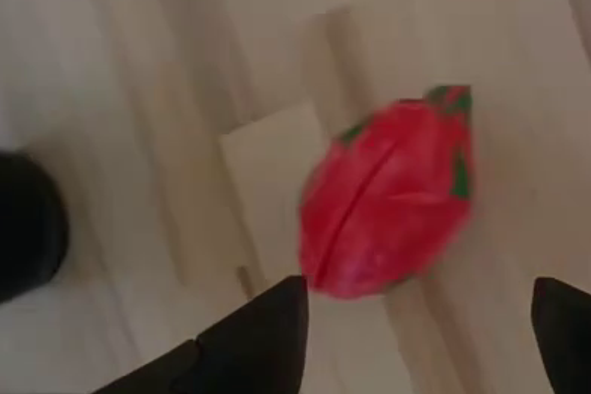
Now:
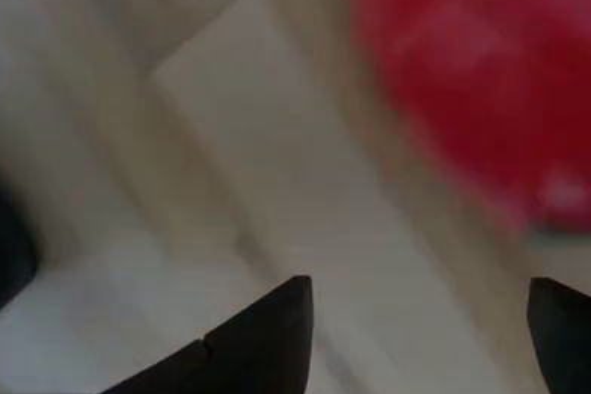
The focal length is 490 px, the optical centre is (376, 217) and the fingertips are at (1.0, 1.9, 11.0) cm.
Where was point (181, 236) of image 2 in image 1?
[195, 271]
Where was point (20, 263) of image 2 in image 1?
[49, 259]
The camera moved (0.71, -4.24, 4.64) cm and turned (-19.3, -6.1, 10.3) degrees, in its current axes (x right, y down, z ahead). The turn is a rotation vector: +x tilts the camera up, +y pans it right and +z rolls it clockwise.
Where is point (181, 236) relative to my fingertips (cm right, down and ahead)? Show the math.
Same point in image 1: (195, 271)
Lens distortion: small
Corrected for the turn = (195, 271) rotated by (19.3, 6.1, -10.3) degrees = (248, 132)
Shift in y = 132 - 236 = -104 px
Pixels from centre = 132 - 217 = -85 px
Depth = (focal length * move down - pixels from centre * move ahead) / shift = (490 * (-4.24) - (-85) * 4.64) / (-104) = (-2077.6 - (-394.4)) / (-104) = -1683.2 / (-104) = 16.2 cm
Right of the camera = (x - centre x) * depth / focal length = (181 - 376) * 16.2 / 490 = -6.4 cm
Down from the camera = (y - centre y) * depth / focal length = (236 - 217) * 16.2 / 490 = 0.6 cm
Offset = (right, down, depth) - fingertips = (-6.4, 0.6, 16.2) - (1.0, 1.9, 11.0) = (-7.4, -1.3, 5.2) cm
Is that point where the fingertips would close? no
